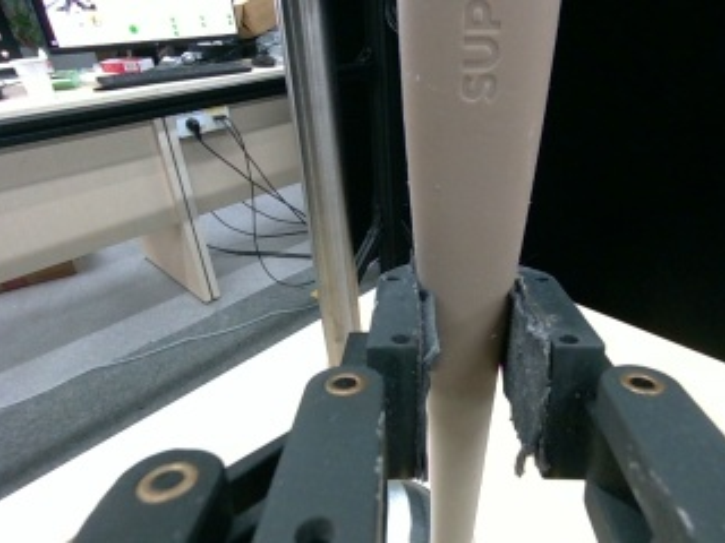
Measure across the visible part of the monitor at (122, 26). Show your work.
Real span ≈ 57.2 cm
Edge pixels: (41, 26), (236, 26)
Span in the image = 236 − 41 = 195 px
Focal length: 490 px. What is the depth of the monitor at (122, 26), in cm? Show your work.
Distance = focal length × real span ÷ span in the image = 490 × 57.2 ÷ 195 = 143.7 cm
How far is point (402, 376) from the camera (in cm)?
7.6
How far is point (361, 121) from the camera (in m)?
1.333
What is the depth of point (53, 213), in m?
1.282
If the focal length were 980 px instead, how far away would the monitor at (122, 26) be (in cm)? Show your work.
Distance = focal length × real span ÷ span in the image = 980 × 57.2 ÷ 195 = 287.5 cm
